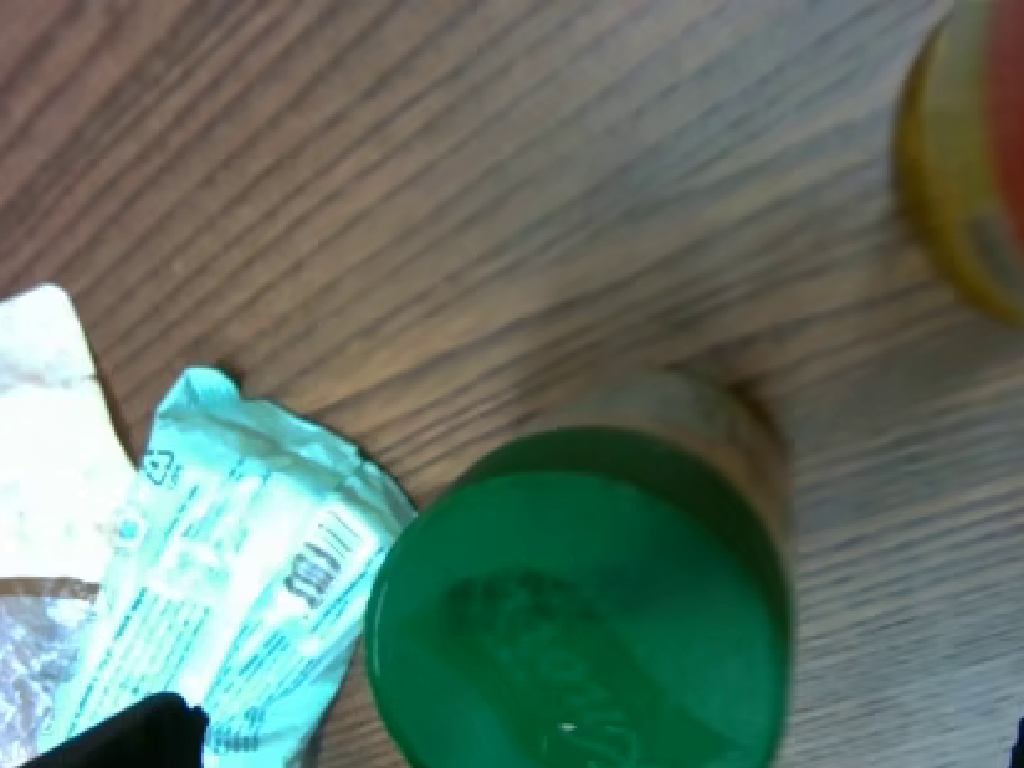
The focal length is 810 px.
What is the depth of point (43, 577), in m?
0.222
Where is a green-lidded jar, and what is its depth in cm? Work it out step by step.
Position in the image: (577, 620)
Opposite edges: (369, 616), (791, 616)
Size in the image = 791 - 369 = 422 px
True size ≈ 6.2 cm
Distance from the camera = focal length × true size / size in the image = 810 × 6.2 / 422 = 11.9 cm
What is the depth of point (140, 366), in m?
0.218
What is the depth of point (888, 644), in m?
0.197
